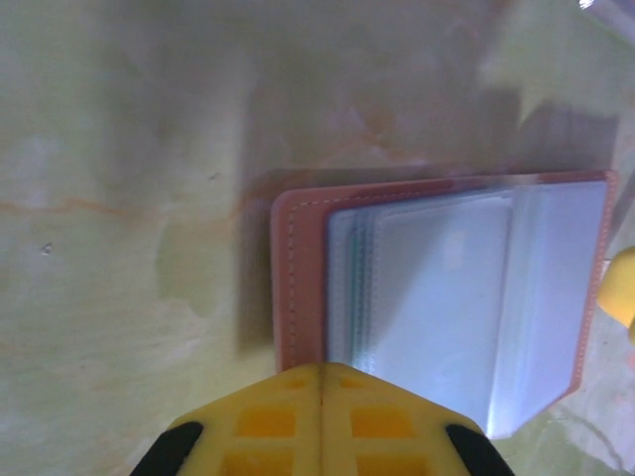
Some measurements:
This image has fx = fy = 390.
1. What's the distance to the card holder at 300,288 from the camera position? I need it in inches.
3.4 in
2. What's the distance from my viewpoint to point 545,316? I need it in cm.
14.6 cm
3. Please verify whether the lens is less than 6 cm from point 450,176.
no
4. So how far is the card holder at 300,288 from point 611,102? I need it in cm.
16.7 cm
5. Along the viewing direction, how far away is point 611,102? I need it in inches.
6.5 in
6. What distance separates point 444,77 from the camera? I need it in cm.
10.8 cm
